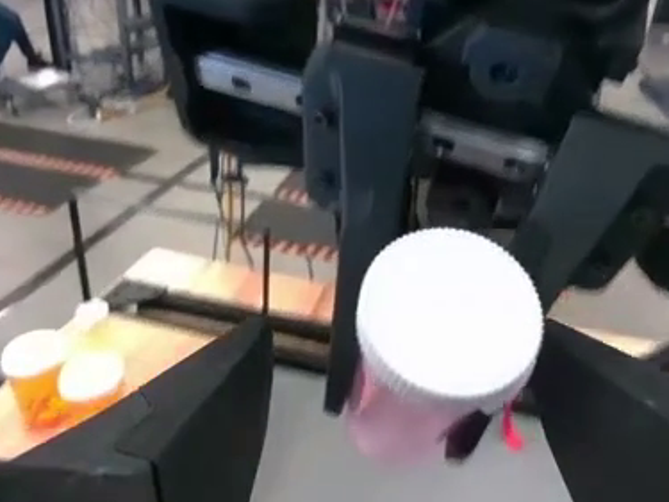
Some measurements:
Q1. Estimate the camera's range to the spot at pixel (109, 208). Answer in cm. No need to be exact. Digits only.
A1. 275

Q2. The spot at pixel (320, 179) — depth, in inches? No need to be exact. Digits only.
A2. 6

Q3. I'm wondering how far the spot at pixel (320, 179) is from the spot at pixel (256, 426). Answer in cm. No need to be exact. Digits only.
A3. 7

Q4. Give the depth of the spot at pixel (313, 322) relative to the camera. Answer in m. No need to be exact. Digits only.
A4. 0.68

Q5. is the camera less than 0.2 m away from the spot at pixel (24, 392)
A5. No.

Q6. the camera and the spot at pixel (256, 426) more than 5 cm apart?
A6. Yes.

